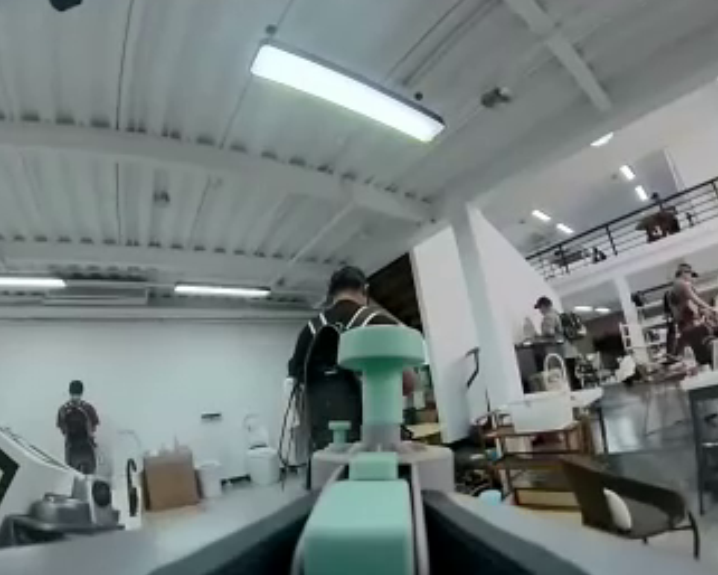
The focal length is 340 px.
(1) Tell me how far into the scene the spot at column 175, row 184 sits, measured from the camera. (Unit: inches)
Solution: 103.2 inches from the camera.
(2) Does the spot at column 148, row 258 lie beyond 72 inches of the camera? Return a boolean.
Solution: True
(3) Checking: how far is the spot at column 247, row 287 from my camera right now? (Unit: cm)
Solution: Depth: 423.5 centimeters.
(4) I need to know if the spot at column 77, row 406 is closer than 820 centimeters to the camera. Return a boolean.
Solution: True
